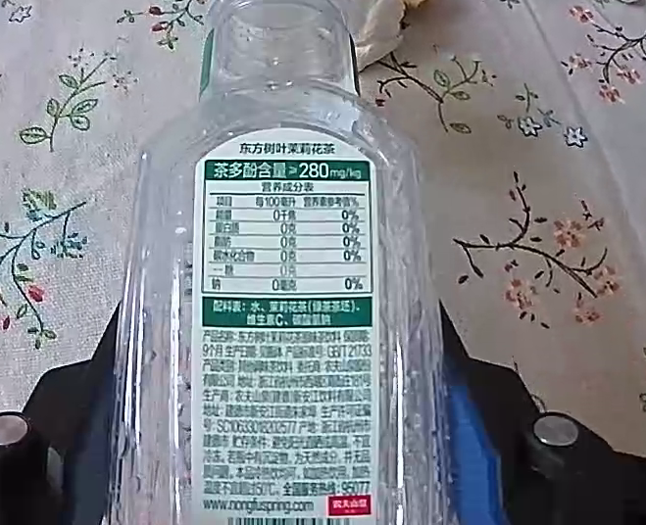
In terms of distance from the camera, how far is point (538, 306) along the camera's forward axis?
177 millimetres

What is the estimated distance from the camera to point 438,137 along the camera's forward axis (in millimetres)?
199

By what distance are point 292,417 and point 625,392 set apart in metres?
0.126

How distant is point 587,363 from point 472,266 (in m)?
0.047

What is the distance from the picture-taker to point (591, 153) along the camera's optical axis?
202 millimetres

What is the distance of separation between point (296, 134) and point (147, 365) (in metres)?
0.048

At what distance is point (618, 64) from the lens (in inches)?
8.78

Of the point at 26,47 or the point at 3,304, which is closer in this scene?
the point at 3,304

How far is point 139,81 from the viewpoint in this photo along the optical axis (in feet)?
0.641

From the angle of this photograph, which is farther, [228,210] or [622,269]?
[622,269]

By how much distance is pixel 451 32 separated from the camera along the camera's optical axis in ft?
0.723

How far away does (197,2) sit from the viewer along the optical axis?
8.42 inches

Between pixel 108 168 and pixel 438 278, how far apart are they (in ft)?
0.351

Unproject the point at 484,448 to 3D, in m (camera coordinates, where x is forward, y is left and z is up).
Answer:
(0.083, -0.023, -0.027)

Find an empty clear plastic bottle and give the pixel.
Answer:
(279, 309)

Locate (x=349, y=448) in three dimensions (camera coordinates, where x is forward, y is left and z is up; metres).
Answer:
(0.086, -0.004, -0.027)

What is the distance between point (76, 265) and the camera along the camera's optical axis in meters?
0.166

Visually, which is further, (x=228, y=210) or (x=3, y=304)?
(x=3, y=304)
